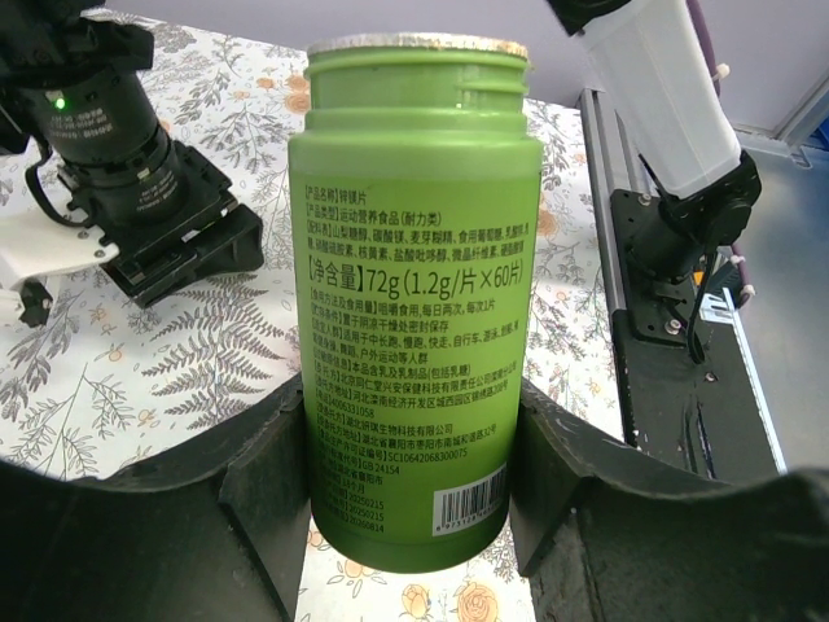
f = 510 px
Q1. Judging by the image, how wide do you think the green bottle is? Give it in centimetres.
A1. 4.5 centimetres

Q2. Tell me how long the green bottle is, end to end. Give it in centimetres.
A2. 10.1 centimetres

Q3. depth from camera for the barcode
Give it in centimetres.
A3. 10.5 centimetres

